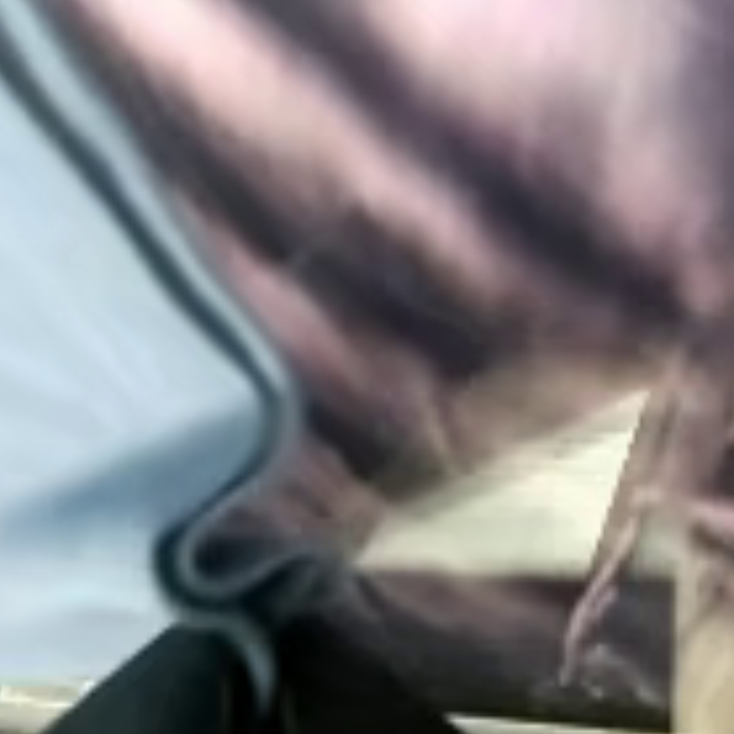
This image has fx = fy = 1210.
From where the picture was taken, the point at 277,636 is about 17.4 cm away.
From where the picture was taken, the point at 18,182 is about 14.5 cm away.
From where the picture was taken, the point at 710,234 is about 11.9 cm away.
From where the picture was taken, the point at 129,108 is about 13.0 cm away.
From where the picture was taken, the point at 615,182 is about 11.8 cm away.
